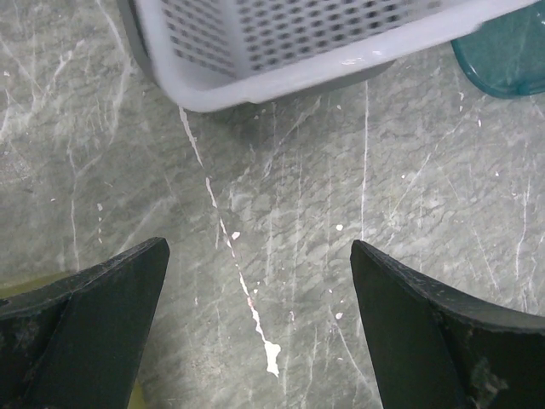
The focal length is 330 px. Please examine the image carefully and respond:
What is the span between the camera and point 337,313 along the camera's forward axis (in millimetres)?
357

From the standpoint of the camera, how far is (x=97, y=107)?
1.007 ft

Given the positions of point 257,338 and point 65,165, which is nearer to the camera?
point 65,165

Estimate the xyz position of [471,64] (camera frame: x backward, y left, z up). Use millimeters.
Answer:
(-406, -246, 176)

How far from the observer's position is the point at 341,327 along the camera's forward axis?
35.8cm

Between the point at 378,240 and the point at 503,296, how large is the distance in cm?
18.8

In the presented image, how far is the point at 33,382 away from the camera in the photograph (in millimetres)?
67

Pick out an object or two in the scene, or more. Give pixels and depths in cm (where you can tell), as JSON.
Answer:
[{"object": "teal bin", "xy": [511, 60], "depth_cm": 42.2}, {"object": "grey perforated basket", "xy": [297, 34]}]

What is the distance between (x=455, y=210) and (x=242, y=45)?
304 millimetres

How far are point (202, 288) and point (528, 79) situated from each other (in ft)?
1.58

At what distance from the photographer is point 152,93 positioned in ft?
1.05

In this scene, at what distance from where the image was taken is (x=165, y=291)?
1.041 feet

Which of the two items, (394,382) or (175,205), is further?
(175,205)

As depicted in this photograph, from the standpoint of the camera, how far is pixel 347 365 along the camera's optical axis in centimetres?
35.8

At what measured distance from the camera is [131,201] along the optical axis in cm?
31.2

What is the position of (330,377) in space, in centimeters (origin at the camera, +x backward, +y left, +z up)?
(-35.4, -6.3, -18.3)

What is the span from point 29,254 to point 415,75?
17.31 inches

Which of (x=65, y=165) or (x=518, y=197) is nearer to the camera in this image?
(x=65, y=165)
